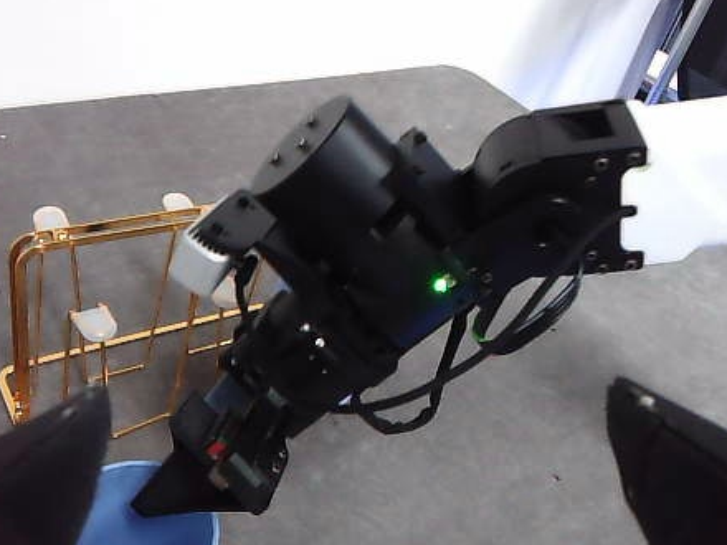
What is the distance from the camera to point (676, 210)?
1.040 ft

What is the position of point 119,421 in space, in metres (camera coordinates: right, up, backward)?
(-0.177, -0.109, -0.549)

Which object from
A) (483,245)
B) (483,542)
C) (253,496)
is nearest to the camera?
(483,245)

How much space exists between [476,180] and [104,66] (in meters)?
0.672

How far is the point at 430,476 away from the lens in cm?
57.5

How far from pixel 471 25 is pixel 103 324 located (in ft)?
3.068

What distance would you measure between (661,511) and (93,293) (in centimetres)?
59.3

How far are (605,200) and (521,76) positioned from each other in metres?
1.118

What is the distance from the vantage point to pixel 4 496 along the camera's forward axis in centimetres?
9.9

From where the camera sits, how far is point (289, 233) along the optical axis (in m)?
0.326

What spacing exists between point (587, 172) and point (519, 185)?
27mm

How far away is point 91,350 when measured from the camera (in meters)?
0.590

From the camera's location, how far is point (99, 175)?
0.770 m

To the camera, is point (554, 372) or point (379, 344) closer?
point (379, 344)

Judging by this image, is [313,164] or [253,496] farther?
[253,496]

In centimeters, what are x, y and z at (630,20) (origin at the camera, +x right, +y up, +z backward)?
(52.1, 49.3, -146.3)

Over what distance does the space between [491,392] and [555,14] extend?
874 millimetres

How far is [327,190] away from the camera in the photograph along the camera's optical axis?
30.6 cm

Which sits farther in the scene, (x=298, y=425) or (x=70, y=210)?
(x=70, y=210)

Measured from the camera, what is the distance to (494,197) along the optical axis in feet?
1.040

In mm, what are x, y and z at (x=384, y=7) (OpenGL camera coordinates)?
(29, 377, -1058)

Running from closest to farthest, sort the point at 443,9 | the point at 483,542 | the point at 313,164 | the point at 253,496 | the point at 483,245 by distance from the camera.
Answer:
1. the point at 313,164
2. the point at 483,245
3. the point at 253,496
4. the point at 483,542
5. the point at 443,9

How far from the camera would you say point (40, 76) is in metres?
0.826
